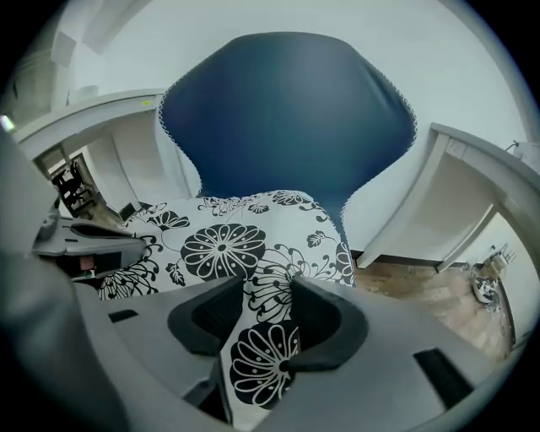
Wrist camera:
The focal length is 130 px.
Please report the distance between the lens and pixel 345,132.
163 millimeters
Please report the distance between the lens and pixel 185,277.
113 millimeters
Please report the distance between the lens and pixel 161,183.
584 millimeters
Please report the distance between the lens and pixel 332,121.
159 millimeters
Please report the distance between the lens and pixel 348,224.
522 millimeters
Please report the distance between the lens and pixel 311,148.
195 millimeters
